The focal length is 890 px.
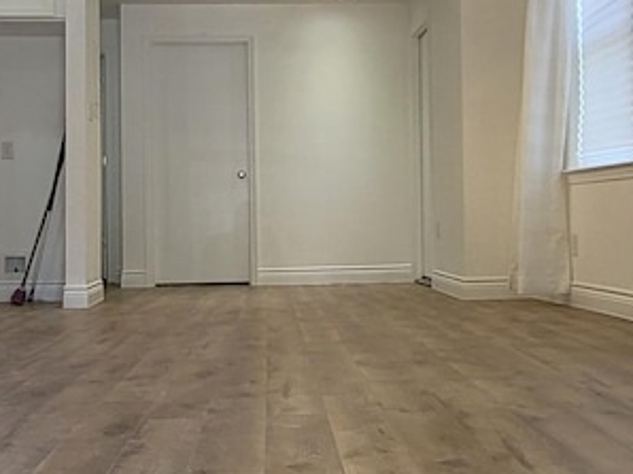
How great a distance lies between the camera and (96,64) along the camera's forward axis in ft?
18.5

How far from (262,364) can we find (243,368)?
10cm

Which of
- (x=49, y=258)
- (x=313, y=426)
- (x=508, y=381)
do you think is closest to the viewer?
(x=313, y=426)

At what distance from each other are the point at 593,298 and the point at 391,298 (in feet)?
4.67

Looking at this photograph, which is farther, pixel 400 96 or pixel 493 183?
pixel 400 96

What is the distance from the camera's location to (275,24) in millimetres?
6944

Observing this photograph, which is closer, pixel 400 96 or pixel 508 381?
pixel 508 381

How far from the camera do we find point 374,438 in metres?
1.90

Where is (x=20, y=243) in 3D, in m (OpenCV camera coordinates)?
(-2.00, 0.04, 6.04)

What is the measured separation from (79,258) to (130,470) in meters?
3.79

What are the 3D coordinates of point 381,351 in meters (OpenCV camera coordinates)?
(0.23, 0.41, 3.22)

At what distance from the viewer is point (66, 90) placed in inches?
206

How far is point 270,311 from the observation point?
4919 mm

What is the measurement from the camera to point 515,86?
524 cm

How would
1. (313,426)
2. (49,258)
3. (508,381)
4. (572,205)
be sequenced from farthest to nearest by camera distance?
(49,258), (572,205), (508,381), (313,426)

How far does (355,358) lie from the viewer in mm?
3086

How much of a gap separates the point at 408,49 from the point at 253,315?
3.13 m

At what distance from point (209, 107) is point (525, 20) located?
286 cm

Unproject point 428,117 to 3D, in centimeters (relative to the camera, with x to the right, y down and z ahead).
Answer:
(82, -88, 649)

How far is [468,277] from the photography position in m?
5.32

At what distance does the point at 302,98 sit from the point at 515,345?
13.2ft

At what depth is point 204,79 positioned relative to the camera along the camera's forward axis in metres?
6.99

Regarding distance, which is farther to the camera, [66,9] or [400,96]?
[400,96]
